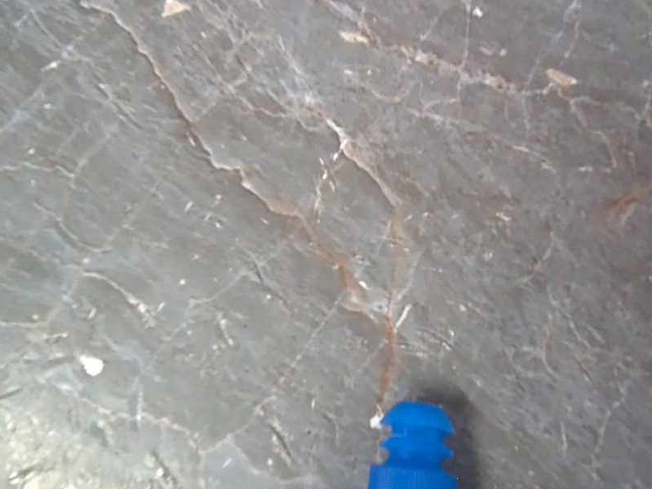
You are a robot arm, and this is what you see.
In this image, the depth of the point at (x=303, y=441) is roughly 0.11 meters.
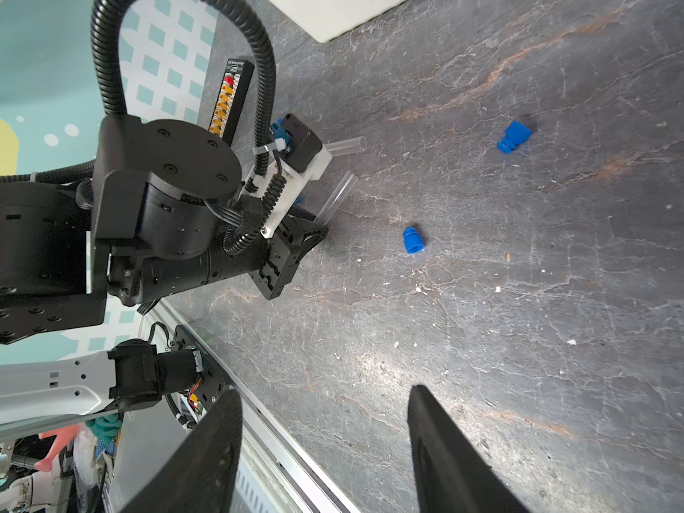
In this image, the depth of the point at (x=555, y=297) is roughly 0.22 meters.
